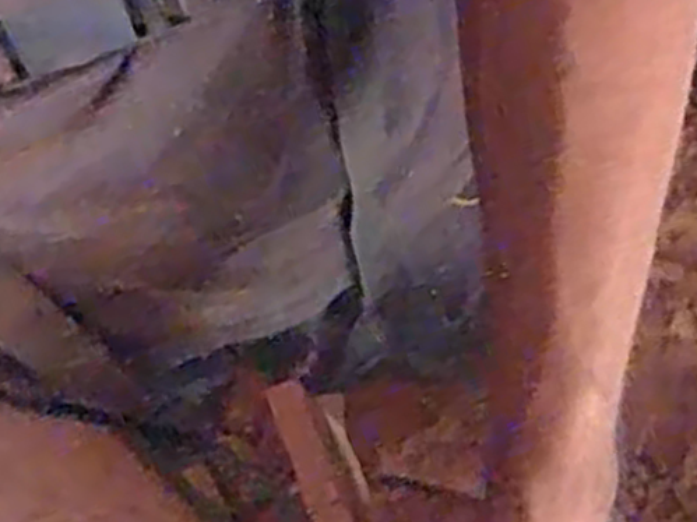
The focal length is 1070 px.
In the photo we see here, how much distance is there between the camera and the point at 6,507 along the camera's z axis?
518mm

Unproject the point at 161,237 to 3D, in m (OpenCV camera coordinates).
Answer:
(-0.069, -0.009, 0.413)

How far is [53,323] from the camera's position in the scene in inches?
16.96

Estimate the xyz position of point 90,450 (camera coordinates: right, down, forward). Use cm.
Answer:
(-11.8, 8.7, 51.6)

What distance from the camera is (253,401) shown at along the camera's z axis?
499 millimetres

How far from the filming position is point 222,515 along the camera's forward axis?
1.664 feet

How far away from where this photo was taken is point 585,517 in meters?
0.327

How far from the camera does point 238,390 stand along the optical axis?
1.644 feet

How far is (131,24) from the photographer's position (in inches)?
12.74

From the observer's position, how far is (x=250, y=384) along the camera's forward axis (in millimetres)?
500

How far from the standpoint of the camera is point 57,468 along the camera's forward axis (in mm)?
516

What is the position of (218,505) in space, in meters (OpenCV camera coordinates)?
(-0.058, 0.113, 0.508)
